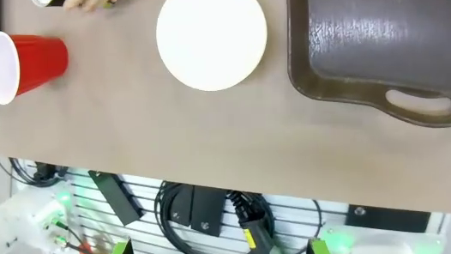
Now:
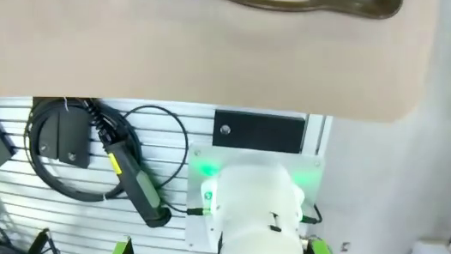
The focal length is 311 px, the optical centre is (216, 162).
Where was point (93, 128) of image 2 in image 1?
[228, 201]
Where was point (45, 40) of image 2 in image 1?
[195, 132]
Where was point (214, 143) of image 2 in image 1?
[347, 223]
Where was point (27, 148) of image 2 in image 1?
[157, 212]
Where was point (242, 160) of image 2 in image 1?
[371, 239]
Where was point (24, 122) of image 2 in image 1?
[156, 188]
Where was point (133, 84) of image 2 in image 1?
[286, 183]
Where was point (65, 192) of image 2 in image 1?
out of view
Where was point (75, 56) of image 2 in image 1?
[228, 151]
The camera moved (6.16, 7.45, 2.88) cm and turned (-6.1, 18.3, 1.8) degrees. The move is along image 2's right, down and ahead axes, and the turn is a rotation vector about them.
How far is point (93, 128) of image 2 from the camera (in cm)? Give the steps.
Same point in image 1: (228, 201)
Lens distortion: too large to triangulate
Depth ~ 52.5 cm
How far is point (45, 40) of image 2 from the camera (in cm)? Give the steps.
Same point in image 1: (195, 132)
Lens distortion: too large to triangulate
Depth ~ 32.1 cm
